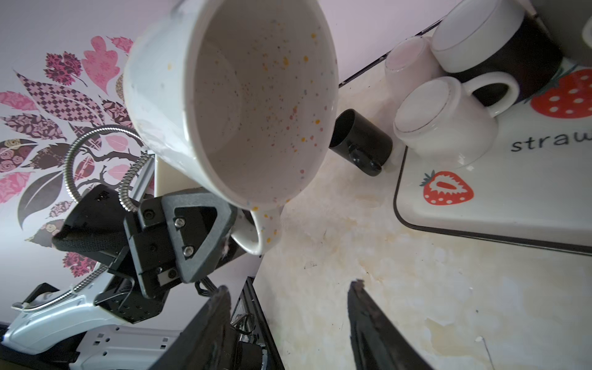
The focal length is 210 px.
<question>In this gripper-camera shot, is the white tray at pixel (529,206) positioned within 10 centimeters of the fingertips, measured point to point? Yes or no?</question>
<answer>no</answer>
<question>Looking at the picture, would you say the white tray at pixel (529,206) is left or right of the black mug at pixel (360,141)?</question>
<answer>right</answer>
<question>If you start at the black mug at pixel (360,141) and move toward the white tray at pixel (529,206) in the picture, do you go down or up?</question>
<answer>down</answer>
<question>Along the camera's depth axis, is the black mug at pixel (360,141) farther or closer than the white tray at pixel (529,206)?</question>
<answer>farther</answer>
